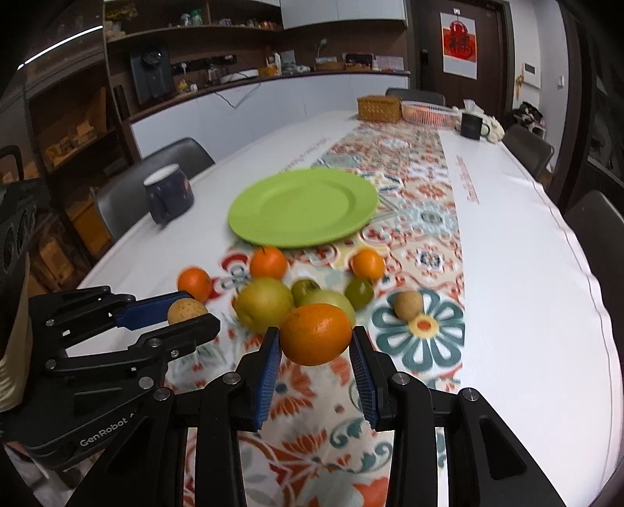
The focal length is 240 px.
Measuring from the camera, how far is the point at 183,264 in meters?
0.300

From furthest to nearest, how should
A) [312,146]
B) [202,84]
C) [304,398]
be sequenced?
[202,84], [312,146], [304,398]

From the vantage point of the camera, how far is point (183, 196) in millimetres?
386

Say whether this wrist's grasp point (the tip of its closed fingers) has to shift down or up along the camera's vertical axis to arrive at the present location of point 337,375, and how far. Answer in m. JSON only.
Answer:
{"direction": "down", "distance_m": 0.050}

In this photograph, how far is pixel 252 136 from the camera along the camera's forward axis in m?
1.350

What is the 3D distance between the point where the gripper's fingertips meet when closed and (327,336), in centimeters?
2.3

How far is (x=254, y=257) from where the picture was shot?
24.4cm

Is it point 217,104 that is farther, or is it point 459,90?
point 459,90

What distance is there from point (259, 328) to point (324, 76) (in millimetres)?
2167

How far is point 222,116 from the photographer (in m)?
1.071

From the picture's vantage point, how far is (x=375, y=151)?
53.9 centimetres

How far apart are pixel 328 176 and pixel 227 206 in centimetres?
18.7

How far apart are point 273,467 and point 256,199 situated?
364mm

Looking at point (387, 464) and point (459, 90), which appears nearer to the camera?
point (387, 464)

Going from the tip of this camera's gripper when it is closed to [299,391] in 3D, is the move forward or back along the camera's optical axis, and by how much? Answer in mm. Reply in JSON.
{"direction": "forward", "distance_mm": 46}

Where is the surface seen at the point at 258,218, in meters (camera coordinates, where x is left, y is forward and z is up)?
(0.085, 0.344, 0.073)

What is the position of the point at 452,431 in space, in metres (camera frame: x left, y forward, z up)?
(-0.046, 0.058, -0.055)

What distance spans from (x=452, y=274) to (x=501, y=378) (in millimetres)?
131

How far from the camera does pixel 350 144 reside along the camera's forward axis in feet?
1.944

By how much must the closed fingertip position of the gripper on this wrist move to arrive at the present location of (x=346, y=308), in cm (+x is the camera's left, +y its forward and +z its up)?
(-2.2, 5.3, 0.6)

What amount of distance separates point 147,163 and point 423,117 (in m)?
0.972

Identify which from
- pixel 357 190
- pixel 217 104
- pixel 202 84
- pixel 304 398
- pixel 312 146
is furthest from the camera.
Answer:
pixel 202 84

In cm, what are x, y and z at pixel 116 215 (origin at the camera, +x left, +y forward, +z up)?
(46.2, 40.6, 12.3)

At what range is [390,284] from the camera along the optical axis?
0.243 meters

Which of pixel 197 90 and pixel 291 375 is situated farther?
pixel 197 90

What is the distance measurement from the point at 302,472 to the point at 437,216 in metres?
0.355

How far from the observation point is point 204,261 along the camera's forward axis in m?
0.299
